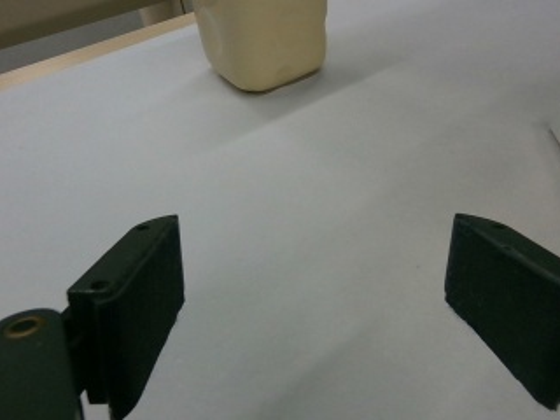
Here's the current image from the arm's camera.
Please report how much more distance separates the camera from the pen holder at column 266, row 44 than from the spot at column 524, row 368.
approximately 8 inches

Please report how much more distance separates the camera from the spot at column 350, row 126 than from the spot at column 245, row 375.
approximately 4 inches

Please report how much more distance separates the camera from the spot at column 415, row 167 than from the spot at column 4, row 387.
approximately 7 inches

From where this photo was taken, how far away is the spot at column 118, row 177?
approximately 10 inches

The spot at column 445, row 172: more than 4 inches from the lens or not?
yes

I need the actual distance from the spot at column 445, row 172 to the pen holder at column 266, row 44, not the on-screen one.
approximately 6 inches

